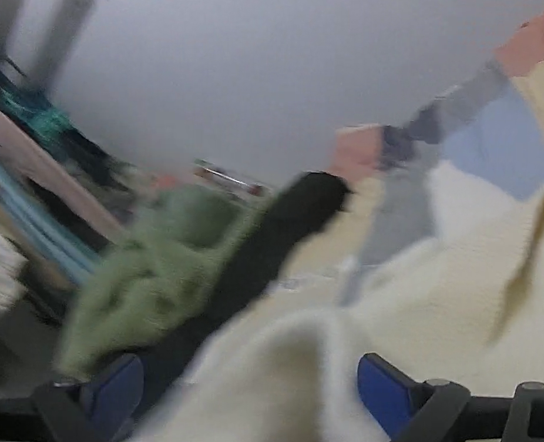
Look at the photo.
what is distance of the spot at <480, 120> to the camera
59.0 cm
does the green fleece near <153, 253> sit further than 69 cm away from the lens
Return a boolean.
true
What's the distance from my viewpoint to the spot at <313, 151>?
207.2 cm
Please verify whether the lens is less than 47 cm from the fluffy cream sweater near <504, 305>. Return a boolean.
true
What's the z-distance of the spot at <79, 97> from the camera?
236.5 cm
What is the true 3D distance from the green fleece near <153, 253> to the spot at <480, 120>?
67.8 cm
